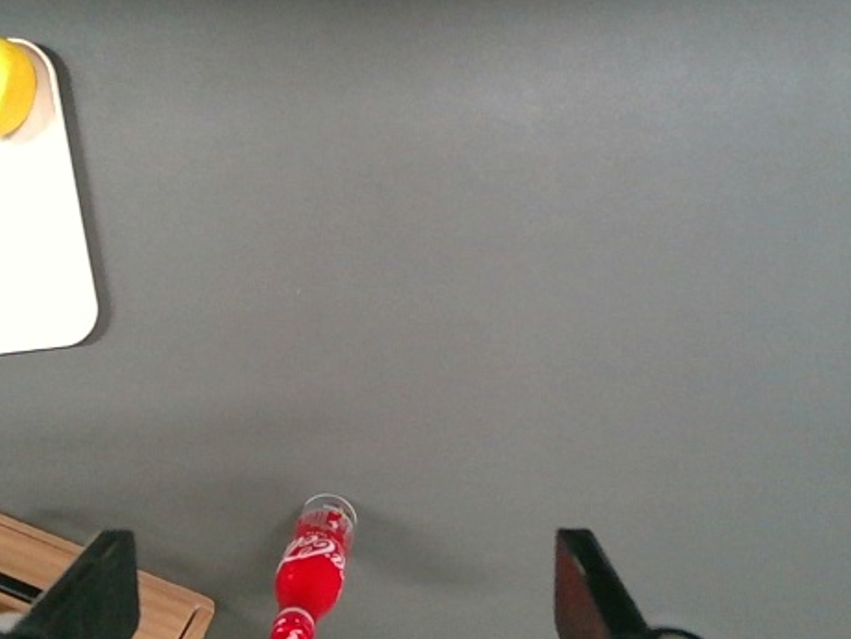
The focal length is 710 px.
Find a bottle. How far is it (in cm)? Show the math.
Location: (311, 573)
Edge pixels: (280, 568), (341, 588)
Size in pixels = sqrt((341 - 280)^2 + (588 - 568)^2) = 64 px
True size ≈ 5.0 cm
Depth = focal length * true size / size in pixels = 710 * 5.0 / 64 = 55.5 cm
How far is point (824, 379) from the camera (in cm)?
61.8
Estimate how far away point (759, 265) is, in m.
0.607
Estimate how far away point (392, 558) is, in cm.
65.5
